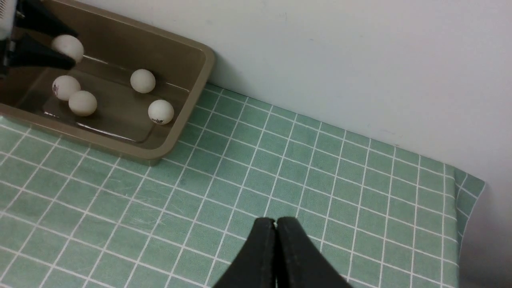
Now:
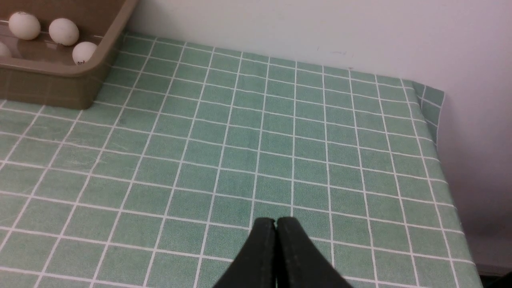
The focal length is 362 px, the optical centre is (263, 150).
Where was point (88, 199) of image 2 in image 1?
[147, 260]
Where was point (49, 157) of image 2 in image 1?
[120, 213]
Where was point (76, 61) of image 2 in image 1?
[151, 117]
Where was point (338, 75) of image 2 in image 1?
[383, 152]
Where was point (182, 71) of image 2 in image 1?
[239, 131]
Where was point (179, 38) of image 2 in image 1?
[242, 91]
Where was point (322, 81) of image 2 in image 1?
[366, 157]
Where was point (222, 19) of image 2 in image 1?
[284, 87]
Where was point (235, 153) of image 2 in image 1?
hidden
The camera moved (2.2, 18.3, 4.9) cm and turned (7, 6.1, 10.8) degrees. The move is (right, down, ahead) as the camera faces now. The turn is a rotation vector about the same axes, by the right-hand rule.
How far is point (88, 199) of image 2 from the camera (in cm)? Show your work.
In image 1: (147, 260)
Lens distortion: small
Without the rotation = (147, 260) rotated by (-7, -6.1, -10.8) degrees = (125, 342)
Disparity in y = 342 − 199 = 143 px
Pixels from centre = 342 − 150 = 192 px
Depth = (focal length × move down − pixels from centre × move ahead) / disparity = (362 × 18.3 − 192 × 4.9) / 143 = (6624.6 − 940.8) / 143 = 5683.8 / 143 = 39.7 cm
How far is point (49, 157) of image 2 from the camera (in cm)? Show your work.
In image 1: (120, 213)
Lens distortion: small
Without the rotation = (120, 213) rotated by (-7, -6.1, -10.8) degrees = (88, 296)
Disparity in y = 296 − 157 = 139 px
Pixels from centre = 296 − 150 = 146 px
Depth = (focal length × move down − pixels from centre × move ahead) / disparity = (362 × 18.3 − 146 × 4.9) / 139 = (6624.6 − 715.4) / 139 = 5909.2 / 139 = 42.5 cm
